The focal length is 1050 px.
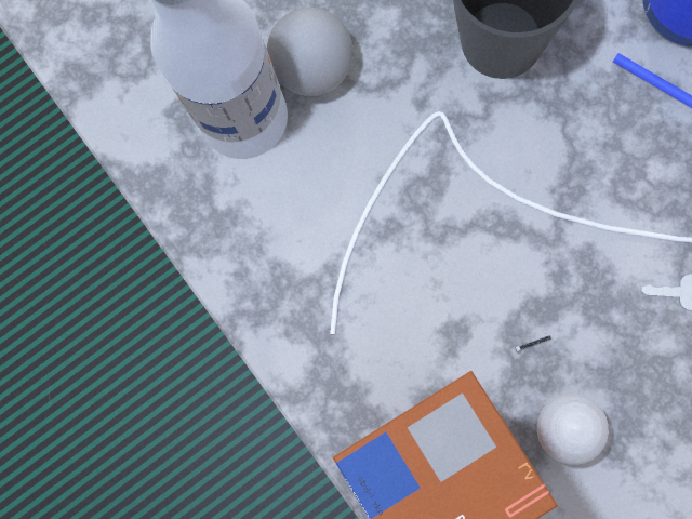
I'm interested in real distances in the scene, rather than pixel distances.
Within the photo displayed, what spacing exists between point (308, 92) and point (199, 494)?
0.974 meters

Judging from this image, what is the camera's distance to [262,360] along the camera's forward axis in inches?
26.87

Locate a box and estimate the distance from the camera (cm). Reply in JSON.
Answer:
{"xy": [446, 463], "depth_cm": 45.7}

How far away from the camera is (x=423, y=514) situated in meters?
0.454

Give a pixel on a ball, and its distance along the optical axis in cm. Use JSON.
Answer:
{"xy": [572, 428], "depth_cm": 62.1}

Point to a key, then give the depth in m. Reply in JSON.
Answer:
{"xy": [690, 292], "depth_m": 0.670}

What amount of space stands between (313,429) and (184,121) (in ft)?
0.738

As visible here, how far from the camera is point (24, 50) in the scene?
73.1cm

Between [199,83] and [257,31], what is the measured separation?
4.4 cm

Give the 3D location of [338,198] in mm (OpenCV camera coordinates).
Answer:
(-5, -41, 699)

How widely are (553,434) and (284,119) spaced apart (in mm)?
267

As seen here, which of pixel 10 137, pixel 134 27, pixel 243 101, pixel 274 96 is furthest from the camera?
pixel 10 137

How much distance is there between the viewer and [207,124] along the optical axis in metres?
0.640

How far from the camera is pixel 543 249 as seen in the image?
684 millimetres

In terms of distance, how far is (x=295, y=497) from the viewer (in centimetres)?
151.6

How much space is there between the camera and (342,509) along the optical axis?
1509 millimetres

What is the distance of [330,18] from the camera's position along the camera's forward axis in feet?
2.201

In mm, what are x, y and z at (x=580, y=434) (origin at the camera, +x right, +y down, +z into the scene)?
(138, 103, 620)

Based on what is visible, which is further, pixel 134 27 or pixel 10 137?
pixel 10 137
